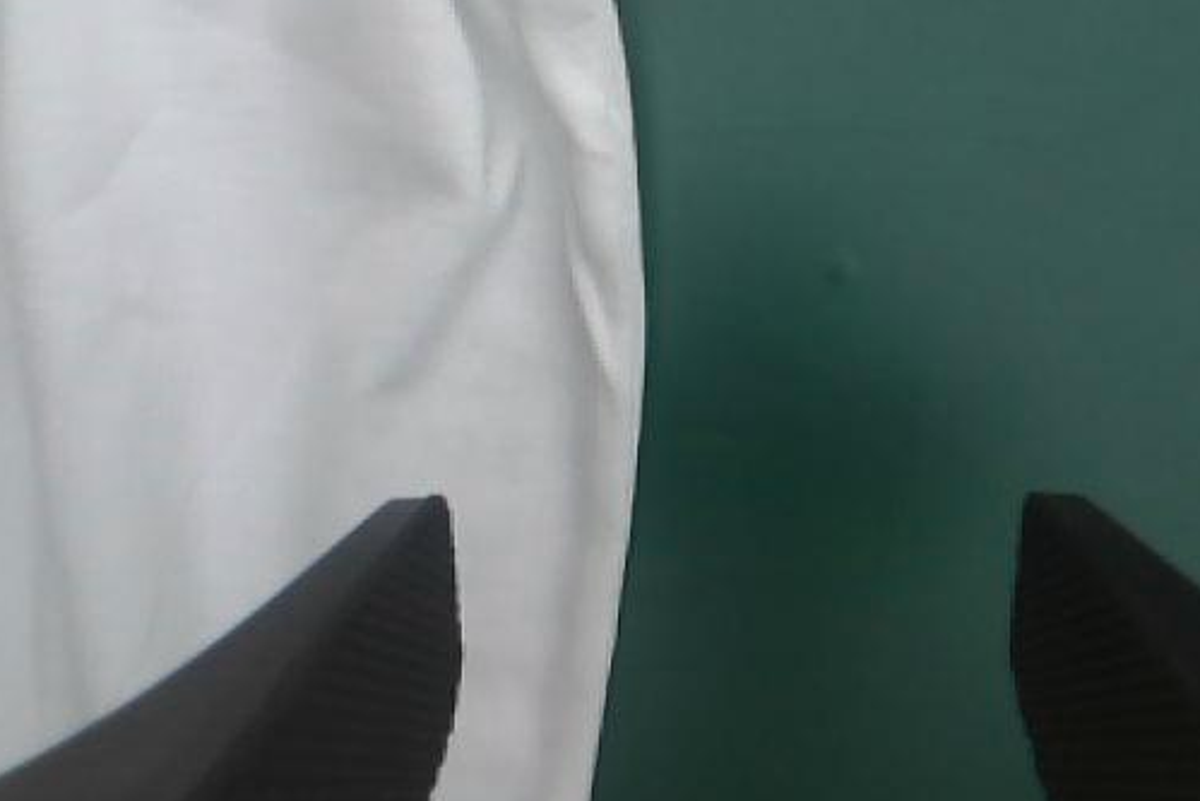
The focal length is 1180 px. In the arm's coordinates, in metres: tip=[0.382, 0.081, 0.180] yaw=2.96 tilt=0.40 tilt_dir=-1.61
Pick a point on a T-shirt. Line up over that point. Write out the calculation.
T-shirt: at (296, 263)
Where the gripper would land: (749, 462)
Offset right in the picture ≈ -0.083 m
Offset up in the picture ≈ 0.033 m
Picture right, in the arm's axes = (cos(yaw), sin(yaw)) = (cos(2.96), sin(2.96)) = (-0.984, 0.181)
Picture up, in the arm's axes = (-sin(yaw), cos(yaw)) = (-0.181, -0.984)
Move = offset right × picture right + offset up × picture up = -0.083 × (-0.984, 0.181) + 0.033 × (-0.181, -0.984) = (0.076, -0.047) m
Goal = tip + move = (0.382, 0.081) + (0.076, -0.047) = (0.458, 0.034) m
Distance to move = √(0.076² + (-0.047)²) = 0.089 m
Lined up before the move (within 0.02 m)? 0.089 ≥ 0.02, so no
